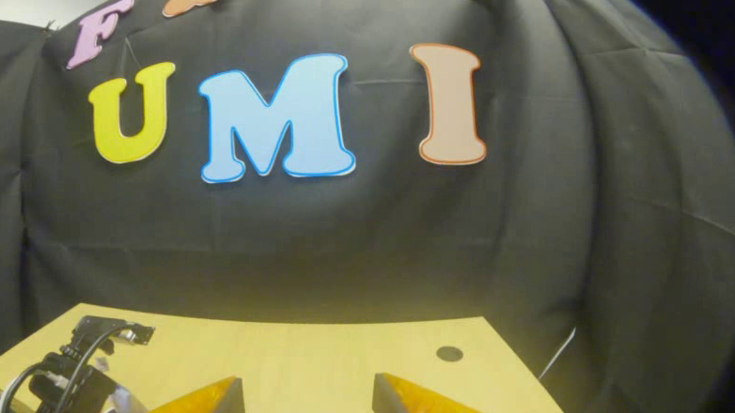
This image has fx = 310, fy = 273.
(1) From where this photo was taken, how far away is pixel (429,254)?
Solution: ~63.5 cm
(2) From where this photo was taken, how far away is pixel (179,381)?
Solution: ~32.6 cm
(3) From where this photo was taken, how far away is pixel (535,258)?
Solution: ~60.0 cm
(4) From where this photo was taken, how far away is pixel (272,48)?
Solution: ~60.9 cm
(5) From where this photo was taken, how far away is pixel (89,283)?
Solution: ~59.9 cm
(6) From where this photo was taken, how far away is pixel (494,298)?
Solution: ~63.8 cm
